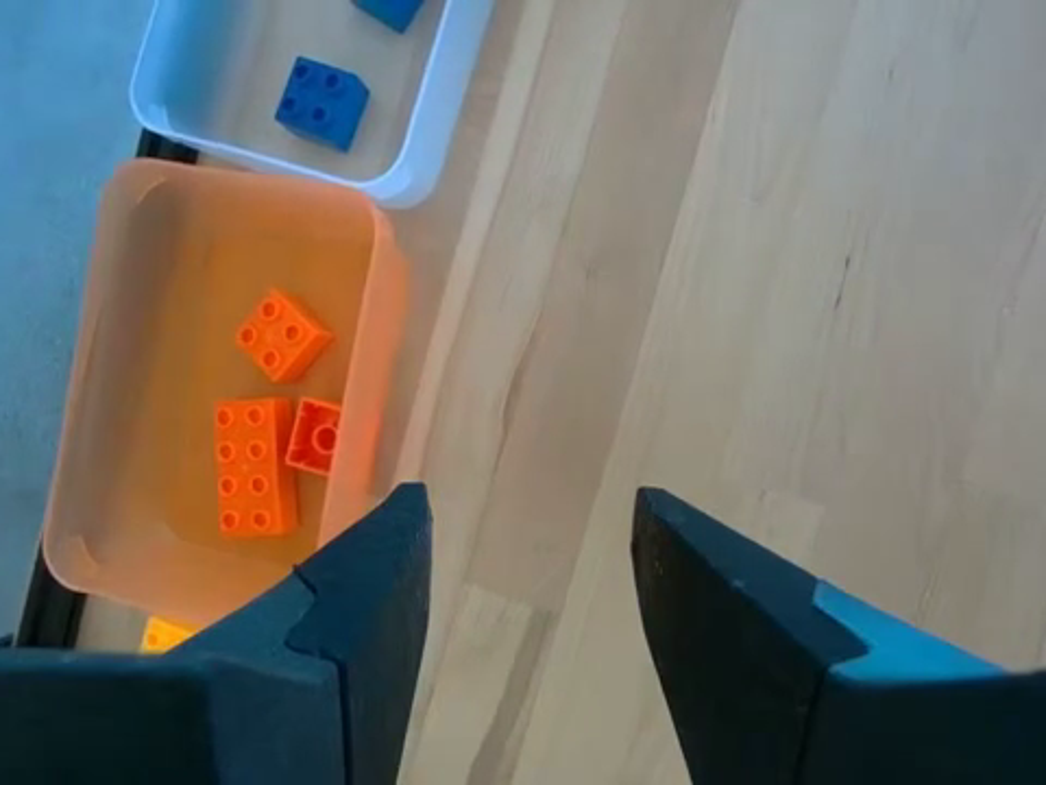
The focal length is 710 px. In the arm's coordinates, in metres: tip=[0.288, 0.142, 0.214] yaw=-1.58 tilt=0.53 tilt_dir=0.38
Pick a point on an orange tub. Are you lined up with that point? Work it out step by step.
Orange tub: pixel (221, 393)
Spot straight below the gripper: (596, 508)
Gap right in the image: about -0.188 m
Gap up in the image: about 0.058 m
Image right, in the arm's axes = (cos(yaw), sin(yaw)) = (cos(-1.58), sin(-1.58)) = (-0.009, -1.000)
Image up, in the arm's axes = (-sin(yaw), cos(yaw)) = (1.000, -0.009)
Move = gap right * image right + gap up * image up = -0.188 * (-0.009, -1.000) + 0.058 * (1.000, -0.009) = (0.060, 0.187) m
Target = tip + move = (0.288, 0.142) + (0.060, 0.187) = (0.348, 0.329) m
Length of the move = sqrt(0.060^2 + 0.187^2) = 0.196 m
Lined up (within 0.02 m)? 0.196 >= 0.02, so no
